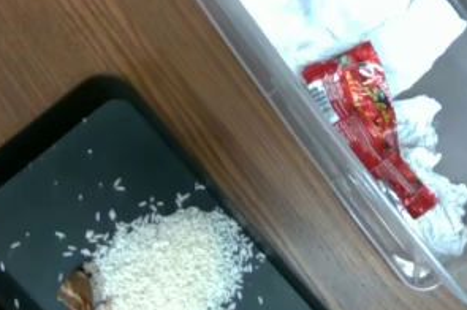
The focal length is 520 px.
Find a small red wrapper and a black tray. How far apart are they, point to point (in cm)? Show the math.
Small red wrapper: pixel (345, 81), depth: about 37.9 cm
Black tray: pixel (40, 189), depth: about 37.4 cm
Difference across the image: about 23.7 cm
Depth difference = 37.9 - 37.4 = 0.5 cm
Total distance = sqrt(difference across the image^2 + depth difference^2) = sqrt(23.7^2 + 0.5^2) = 23.7 cm
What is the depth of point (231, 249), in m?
0.396
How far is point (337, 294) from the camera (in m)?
0.412
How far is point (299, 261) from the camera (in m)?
0.407
